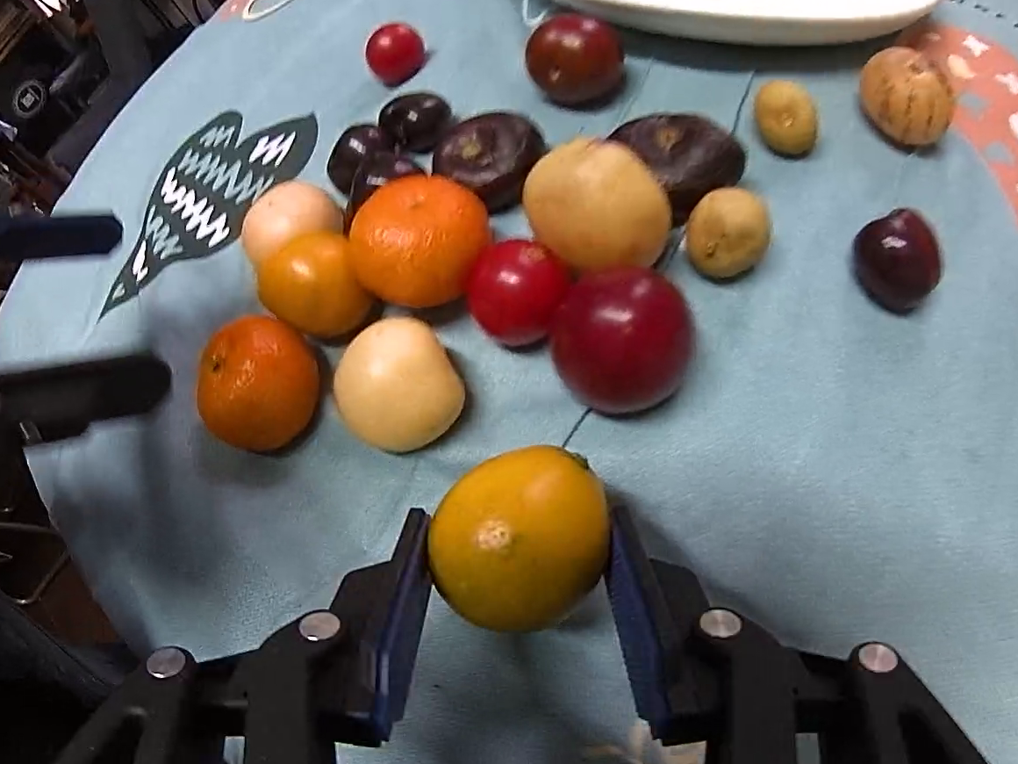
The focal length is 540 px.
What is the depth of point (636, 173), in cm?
14.1
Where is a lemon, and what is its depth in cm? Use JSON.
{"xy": [517, 540], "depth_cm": 9.5}
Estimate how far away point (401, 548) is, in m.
0.10
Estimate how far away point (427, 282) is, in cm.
15.6
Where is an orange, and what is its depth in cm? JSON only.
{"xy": [419, 234], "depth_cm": 15.4}
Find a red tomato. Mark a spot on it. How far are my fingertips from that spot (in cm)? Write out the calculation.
Where the fingertips would meet: at (526, 535), depth: about 12.9 cm
Red tomato: at (517, 286), depth: about 14.9 cm
Forward = object depth - fingertip depth = 14.9 - 12.9 = 2.0 cm
Right of the fingertips: about -0.3 cm
Down from the fingertips: about -6.4 cm
Total distance = sqrt(forward^2 + right^2 + down^2) = sqrt(2.0^2 + (-0.3)^2 + (-6.4)^2) = 6.7 cm
